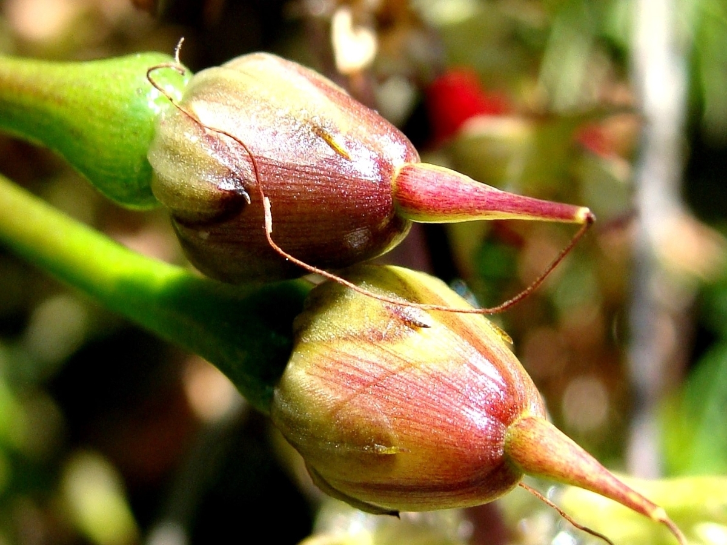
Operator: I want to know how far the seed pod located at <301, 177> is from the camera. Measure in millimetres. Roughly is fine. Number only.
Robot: 67
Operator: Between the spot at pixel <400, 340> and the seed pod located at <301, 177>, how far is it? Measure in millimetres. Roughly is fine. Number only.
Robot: 9
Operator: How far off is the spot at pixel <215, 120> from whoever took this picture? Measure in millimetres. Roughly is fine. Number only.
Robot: 69
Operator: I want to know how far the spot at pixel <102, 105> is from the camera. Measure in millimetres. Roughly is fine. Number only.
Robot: 76
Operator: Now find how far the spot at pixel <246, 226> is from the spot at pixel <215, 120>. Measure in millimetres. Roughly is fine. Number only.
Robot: 6
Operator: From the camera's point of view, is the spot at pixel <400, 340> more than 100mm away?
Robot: no
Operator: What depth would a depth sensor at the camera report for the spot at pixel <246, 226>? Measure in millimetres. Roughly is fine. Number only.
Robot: 68
